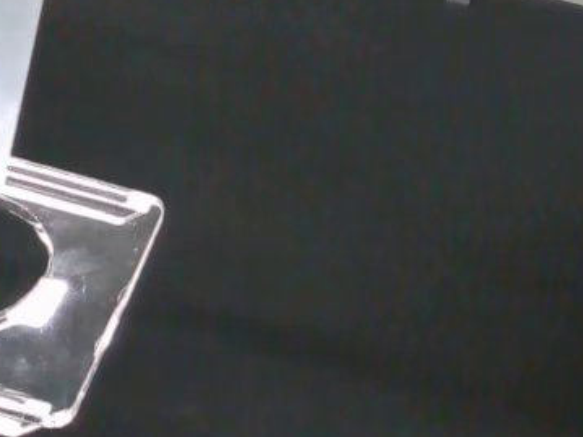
camera depth of point (x=267, y=82): 628 mm.
viewer distance to point (x=541, y=304): 528 mm.
point (x=450, y=259) distance from lens: 541 mm.
farther of point (x=453, y=111) and point (x=343, y=298): Point (x=453, y=111).
point (x=106, y=150) camera range: 557 mm.
point (x=155, y=377) z-depth: 451 mm.
point (x=267, y=82) to point (x=541, y=304) dist: 222 mm.
